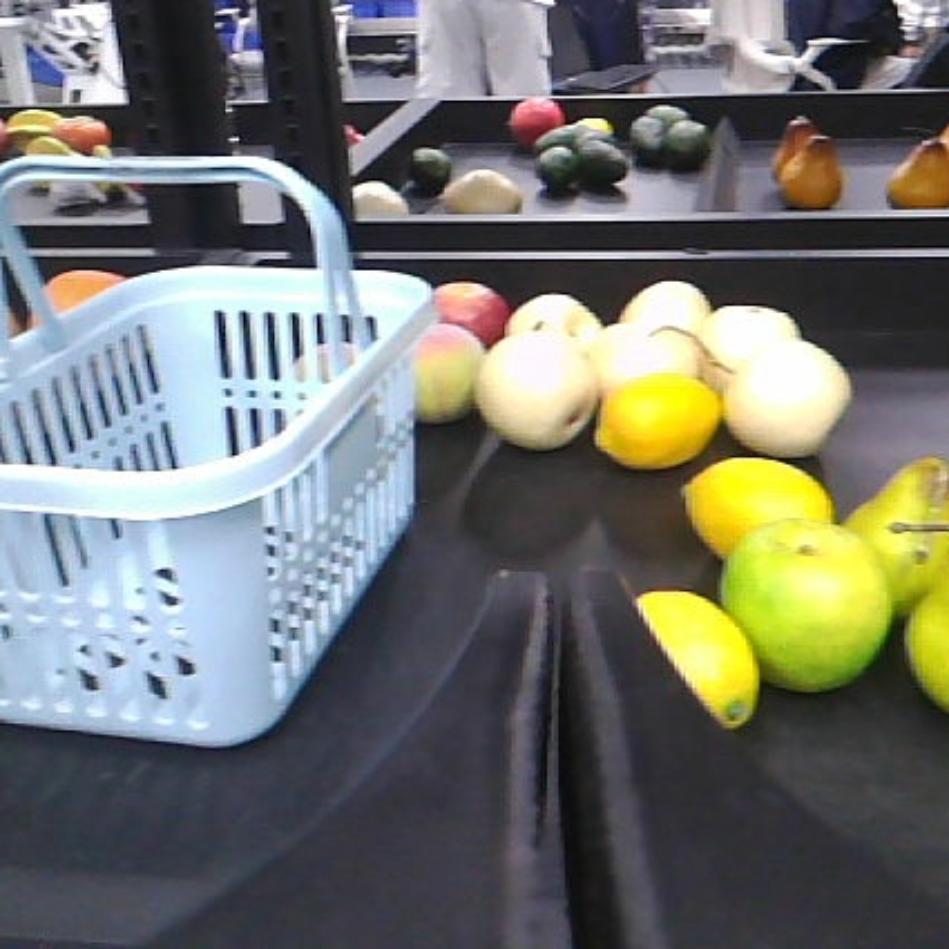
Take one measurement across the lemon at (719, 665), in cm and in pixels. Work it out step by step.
Real size: about 6.9 cm
Edge pixels: (669, 590), (752, 714)
Size in the image = sqrt((752 - 669)^2 + (714 - 590)^2) = 149 px
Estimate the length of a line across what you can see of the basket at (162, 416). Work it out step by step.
Real size: about 28.8 cm
Edge pixels: (11, 720), (286, 168)
Size in the image = sqrt((286 - 11)^2 + (720 - 168)^2) = 617 px
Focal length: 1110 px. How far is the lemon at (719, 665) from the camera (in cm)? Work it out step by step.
Distance from the camera = focal length * real size / size in the image = 1110 * 6.9 / 149 = 51.4 cm
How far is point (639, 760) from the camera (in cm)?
8.0
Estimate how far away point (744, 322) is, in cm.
82.6
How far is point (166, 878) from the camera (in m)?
0.45
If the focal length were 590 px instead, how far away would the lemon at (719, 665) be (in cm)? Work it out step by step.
Distance from the camera = focal length * real size / size in the image = 590 * 6.9 / 149 = 27.3 cm
